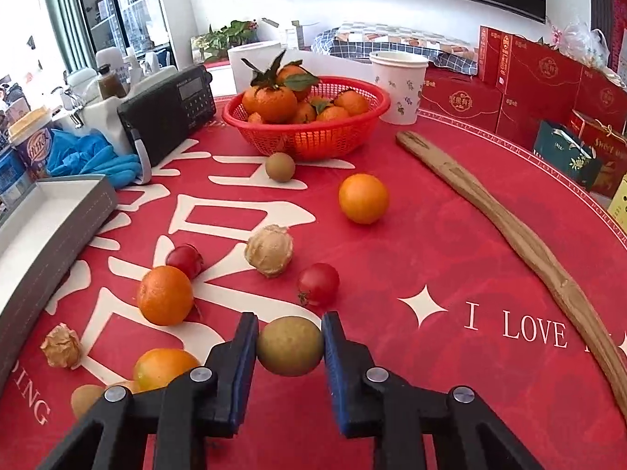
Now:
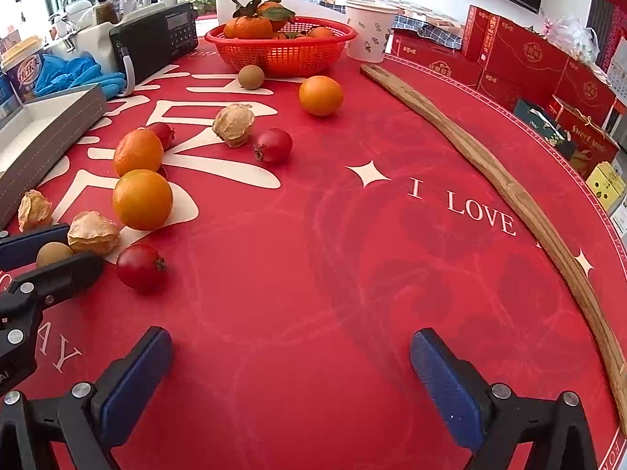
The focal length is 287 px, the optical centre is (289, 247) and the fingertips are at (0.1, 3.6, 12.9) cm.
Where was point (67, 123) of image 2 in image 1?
[79, 221]
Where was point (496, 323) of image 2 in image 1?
[543, 460]
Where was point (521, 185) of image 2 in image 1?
[573, 280]
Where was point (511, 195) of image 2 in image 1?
[565, 299]
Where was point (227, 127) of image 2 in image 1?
[263, 259]
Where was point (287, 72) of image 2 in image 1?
[319, 156]
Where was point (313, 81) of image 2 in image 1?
[355, 183]
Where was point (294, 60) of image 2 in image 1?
[327, 142]
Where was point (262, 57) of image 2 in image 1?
[290, 141]
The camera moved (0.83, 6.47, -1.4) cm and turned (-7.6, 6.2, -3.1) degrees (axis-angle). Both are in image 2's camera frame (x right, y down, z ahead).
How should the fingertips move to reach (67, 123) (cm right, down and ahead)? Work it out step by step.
In image 1: (79, 221)
Lens distortion: too large to triangulate
Depth by eye ≈ 19.1 cm
Right of the camera ≈ -20.9 cm
Down from the camera ≈ -11.6 cm
Offset = (right, down, depth) − fingertips = (-20.9, -11.6, 19.1) − (0.1, 3.6, 12.9) = (-21.0, -15.2, 6.2) cm
Is that point where the fingertips would close? no
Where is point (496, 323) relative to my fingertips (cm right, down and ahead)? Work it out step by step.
In image 1: (543, 460)
Lens distortion: too large to triangulate
Depth by eye ≈ 11.6 cm
Right of the camera ≈ 10.6 cm
Down from the camera ≈ 3.9 cm
Offset = (right, down, depth) − fingertips = (10.6, 3.9, 11.6) − (0.1, 3.6, 12.9) = (10.5, 0.3, -1.3) cm
Is that point where the fingertips would close? no
